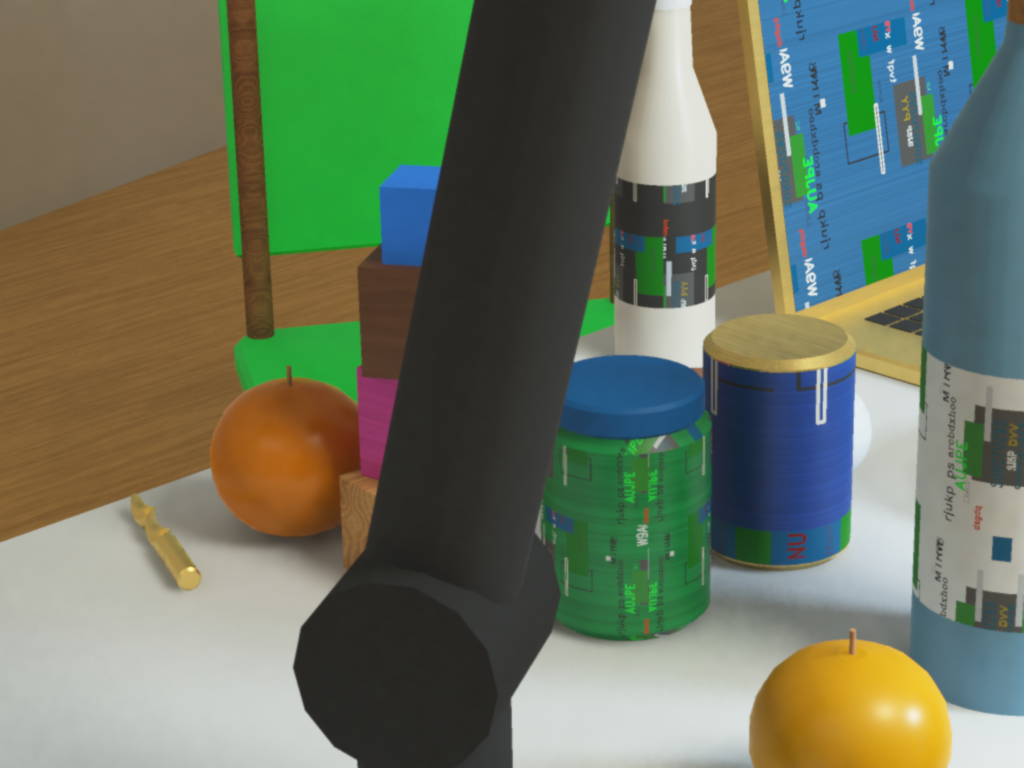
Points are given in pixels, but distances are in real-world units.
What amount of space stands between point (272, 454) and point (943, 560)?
1.121ft

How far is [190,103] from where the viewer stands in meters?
4.83

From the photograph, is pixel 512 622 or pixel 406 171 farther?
pixel 406 171

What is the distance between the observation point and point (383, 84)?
246.5cm

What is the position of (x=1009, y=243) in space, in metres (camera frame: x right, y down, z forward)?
(0.200, -0.056, 1.003)

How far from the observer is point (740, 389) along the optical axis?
1.19 metres

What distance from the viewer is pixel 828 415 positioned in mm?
1190

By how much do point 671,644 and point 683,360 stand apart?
357 mm

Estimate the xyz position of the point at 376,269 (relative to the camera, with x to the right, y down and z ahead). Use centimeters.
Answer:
(-6.3, -5.3, 115.7)

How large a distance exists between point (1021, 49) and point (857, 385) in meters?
0.47

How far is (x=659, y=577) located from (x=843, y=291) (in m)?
0.45

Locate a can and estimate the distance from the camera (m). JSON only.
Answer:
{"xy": [780, 440], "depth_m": 1.188}

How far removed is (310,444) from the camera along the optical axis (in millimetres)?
1225

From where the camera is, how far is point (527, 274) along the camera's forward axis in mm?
820

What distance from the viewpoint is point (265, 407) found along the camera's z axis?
123.5cm

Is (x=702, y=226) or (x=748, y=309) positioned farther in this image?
(x=748, y=309)

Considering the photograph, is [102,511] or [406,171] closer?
[406,171]

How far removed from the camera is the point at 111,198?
4.62 metres
